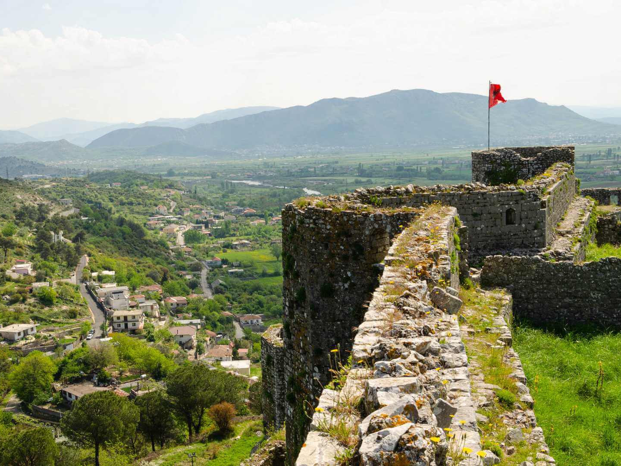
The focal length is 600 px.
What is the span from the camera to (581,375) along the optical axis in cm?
924

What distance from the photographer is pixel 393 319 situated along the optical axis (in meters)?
5.42

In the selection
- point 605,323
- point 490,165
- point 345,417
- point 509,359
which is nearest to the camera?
point 345,417

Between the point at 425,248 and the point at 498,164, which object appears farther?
the point at 498,164

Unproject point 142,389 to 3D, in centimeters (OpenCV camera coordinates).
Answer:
(-1856, 1738, 6599)

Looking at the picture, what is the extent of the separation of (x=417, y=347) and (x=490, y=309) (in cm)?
516

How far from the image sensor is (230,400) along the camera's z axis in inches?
1829

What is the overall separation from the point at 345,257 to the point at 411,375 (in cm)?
442

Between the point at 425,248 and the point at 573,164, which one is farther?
the point at 573,164

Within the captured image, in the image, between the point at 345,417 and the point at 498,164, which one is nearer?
the point at 345,417

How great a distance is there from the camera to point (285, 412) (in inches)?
393

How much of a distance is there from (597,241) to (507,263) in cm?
903

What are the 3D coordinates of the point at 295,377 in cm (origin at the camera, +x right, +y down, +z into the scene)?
(-23, 223, 925)

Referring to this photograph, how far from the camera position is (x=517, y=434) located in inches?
223

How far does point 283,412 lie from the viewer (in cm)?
1259

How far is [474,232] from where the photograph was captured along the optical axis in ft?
42.5

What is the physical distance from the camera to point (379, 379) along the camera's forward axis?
3968 millimetres

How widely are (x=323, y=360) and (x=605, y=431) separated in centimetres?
371

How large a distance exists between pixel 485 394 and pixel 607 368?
14.5 ft

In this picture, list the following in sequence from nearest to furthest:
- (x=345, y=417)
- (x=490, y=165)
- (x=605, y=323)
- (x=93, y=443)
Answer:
(x=345, y=417), (x=605, y=323), (x=490, y=165), (x=93, y=443)

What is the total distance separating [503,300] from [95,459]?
4199 centimetres

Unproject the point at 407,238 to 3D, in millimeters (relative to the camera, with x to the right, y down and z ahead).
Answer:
(1325, 74, 8181)

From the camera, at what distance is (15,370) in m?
75.0
